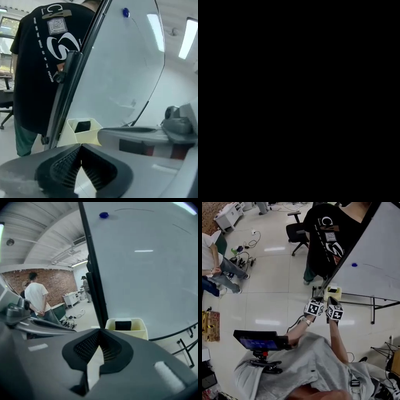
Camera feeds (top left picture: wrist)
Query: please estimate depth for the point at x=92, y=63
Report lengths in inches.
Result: 7.2
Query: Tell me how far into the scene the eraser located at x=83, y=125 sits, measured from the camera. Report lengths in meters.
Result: 0.235
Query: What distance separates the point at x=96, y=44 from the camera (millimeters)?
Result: 165
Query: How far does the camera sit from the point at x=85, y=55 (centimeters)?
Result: 15.4
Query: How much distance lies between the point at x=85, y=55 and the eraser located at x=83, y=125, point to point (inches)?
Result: 7.5
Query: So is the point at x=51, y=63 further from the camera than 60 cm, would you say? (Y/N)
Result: N
